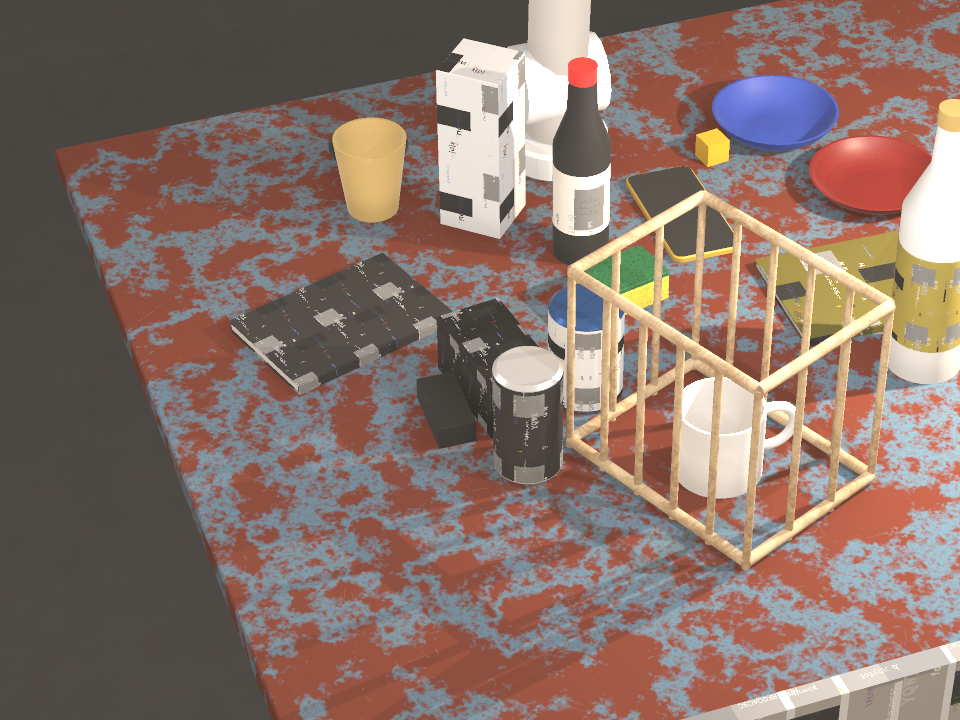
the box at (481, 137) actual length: 0.21 m
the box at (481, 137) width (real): 0.09 m
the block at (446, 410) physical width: 0.04 m
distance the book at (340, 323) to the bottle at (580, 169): 0.29 m
